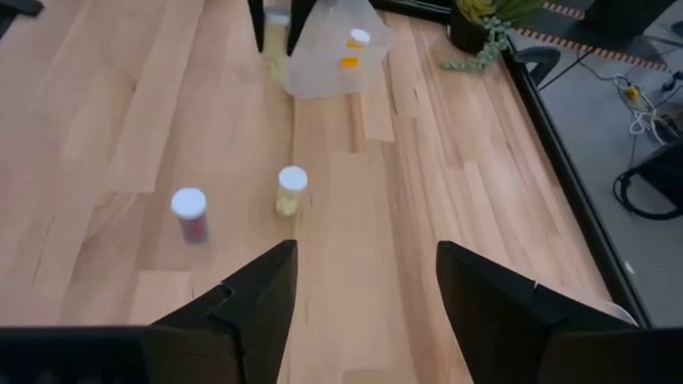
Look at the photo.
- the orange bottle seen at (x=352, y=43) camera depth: 45.2 cm
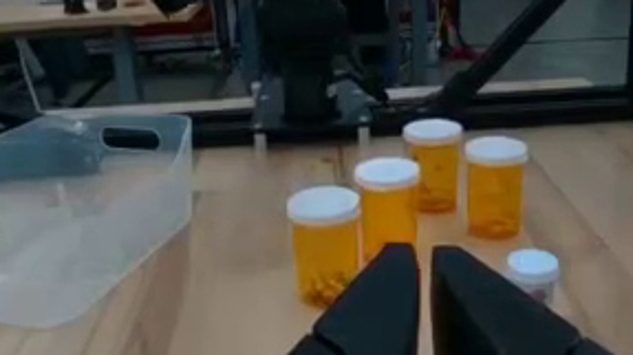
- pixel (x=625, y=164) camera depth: 63.9 cm
